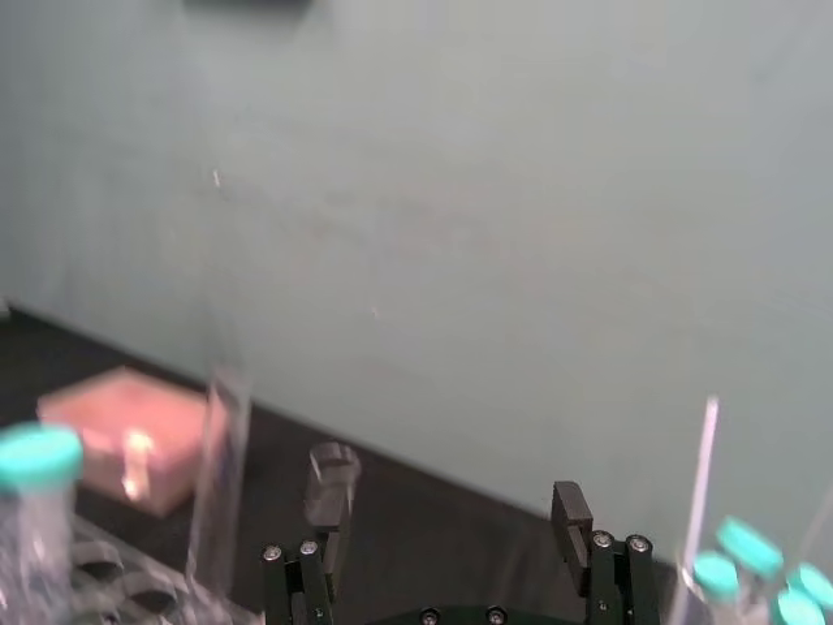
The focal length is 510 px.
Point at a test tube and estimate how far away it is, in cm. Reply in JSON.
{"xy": [210, 569], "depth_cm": 22.9}
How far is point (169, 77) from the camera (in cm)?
85.0
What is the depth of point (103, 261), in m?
0.99
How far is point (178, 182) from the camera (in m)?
0.89
